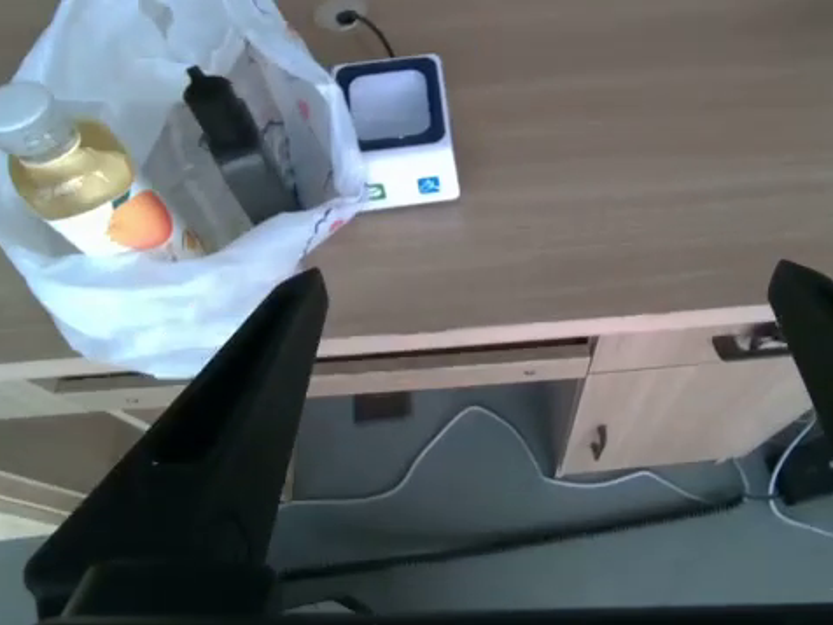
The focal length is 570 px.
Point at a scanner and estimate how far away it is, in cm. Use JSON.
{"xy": [394, 132], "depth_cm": 45.3}
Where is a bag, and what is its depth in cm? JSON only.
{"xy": [135, 282], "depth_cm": 36.9}
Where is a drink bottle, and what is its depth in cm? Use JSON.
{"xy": [65, 165], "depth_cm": 32.6}
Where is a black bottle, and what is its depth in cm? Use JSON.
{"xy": [231, 140], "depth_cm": 38.8}
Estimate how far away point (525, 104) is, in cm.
55.3
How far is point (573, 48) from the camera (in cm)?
59.4
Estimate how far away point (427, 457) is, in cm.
109.9
